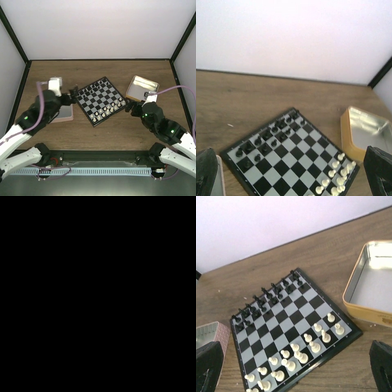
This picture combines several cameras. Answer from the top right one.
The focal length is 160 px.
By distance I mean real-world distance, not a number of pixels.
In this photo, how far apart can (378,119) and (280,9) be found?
0.541 metres

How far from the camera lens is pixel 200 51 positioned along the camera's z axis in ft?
1.800

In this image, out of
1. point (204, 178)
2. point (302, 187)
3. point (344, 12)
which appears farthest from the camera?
point (344, 12)

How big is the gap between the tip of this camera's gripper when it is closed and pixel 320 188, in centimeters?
35.1

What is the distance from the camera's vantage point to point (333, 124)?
0.590 meters

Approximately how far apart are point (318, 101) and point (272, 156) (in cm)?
31.8

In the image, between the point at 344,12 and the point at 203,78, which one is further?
the point at 344,12

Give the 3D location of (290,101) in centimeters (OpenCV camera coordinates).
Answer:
(-1.5, 1.3, 60.1)

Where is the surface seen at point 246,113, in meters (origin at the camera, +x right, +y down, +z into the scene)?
(-0.151, 0.049, 0.499)

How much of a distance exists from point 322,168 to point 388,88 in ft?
2.127

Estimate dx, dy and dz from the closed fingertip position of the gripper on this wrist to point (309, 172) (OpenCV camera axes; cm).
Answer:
(4.1, 15.7, 31.6)

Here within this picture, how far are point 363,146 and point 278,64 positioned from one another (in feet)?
1.490

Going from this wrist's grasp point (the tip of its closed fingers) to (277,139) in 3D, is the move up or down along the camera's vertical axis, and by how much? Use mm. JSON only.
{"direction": "down", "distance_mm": 82}

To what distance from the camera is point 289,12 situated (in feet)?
1.752

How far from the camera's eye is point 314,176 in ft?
1.334

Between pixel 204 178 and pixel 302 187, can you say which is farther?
pixel 302 187

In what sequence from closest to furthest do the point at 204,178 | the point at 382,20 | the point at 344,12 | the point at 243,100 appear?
the point at 204,178
the point at 243,100
the point at 344,12
the point at 382,20

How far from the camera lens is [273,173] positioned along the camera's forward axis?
38.0cm

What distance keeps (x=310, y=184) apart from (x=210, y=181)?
35.9cm

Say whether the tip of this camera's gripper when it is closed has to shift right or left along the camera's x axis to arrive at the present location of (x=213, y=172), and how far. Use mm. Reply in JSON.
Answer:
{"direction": "left", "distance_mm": 44}

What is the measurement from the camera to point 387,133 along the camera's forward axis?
2.008 ft

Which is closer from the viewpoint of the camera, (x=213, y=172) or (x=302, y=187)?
(x=213, y=172)

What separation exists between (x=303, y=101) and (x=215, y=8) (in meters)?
0.421

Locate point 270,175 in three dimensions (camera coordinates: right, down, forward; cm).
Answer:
(-5.5, 18.5, 37.5)

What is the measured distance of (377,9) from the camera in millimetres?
612

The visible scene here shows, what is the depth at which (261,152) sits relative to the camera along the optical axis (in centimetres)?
40.7

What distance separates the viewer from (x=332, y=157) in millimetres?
467
